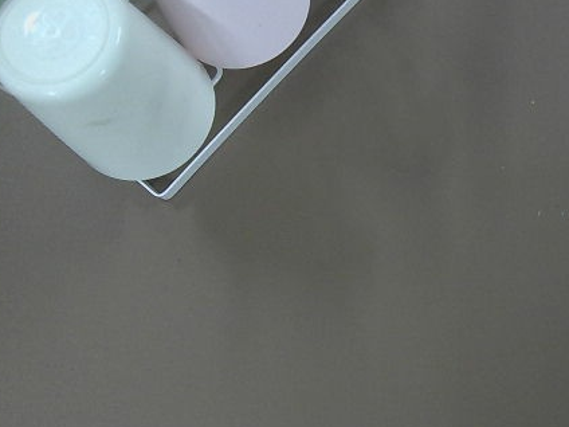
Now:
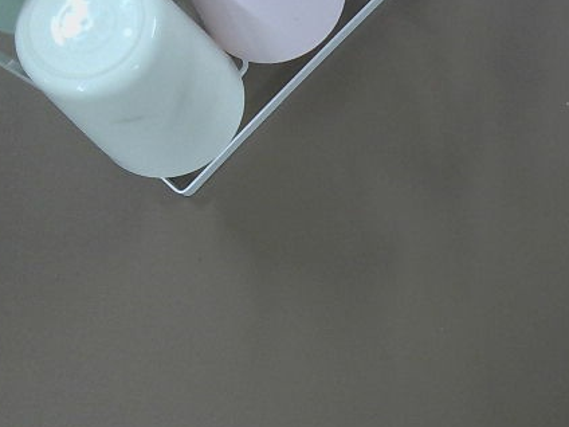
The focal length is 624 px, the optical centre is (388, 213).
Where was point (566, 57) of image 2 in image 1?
[531, 57]
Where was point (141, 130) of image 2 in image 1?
[112, 133]
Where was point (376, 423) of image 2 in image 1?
[353, 416]
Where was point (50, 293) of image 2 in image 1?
[34, 296]
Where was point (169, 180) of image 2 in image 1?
[147, 183]
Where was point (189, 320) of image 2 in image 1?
[170, 319]
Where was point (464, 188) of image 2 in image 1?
[435, 186]
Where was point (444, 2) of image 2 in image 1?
[412, 6]
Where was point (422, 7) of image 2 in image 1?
[390, 12]
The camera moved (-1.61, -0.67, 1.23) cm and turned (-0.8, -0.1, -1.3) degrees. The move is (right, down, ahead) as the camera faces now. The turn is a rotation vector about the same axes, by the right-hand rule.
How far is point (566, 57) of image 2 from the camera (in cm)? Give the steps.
Match in image 1: (531, 57)
Lens distortion: small
Corrected for the turn = (531, 57) rotated by (0.8, 0.1, 1.3) degrees = (536, 51)
Shift in x = 536 - 566 = -30 px
Pixels from centre = 536 - 388 = 148 px
Depth = (focal length * move right - pixels from centre * move ahead) / shift = (624 * (-1.61) - 148 * 1.23) / (-30) = (-1004.64 - 182.04) / (-30) = -1186.68 / (-30) = 39.6 cm
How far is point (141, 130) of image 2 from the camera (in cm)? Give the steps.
Match in image 1: (112, 133)
Lens distortion: small
Corrected for the turn = (112, 133) rotated by (0.8, 0.1, 1.3) degrees = (115, 118)
Shift in x = 115 - 141 = -26 px
Pixels from centre = 115 - 388 = -273 px
Depth = (focal length * move right - pixels from centre * move ahead) / shift = (624 * (-1.61) - (-273) * 1.23) / (-26) = (-1004.64 - (-335.79)) / (-26) = -668.85 / (-26) = 25.7 cm
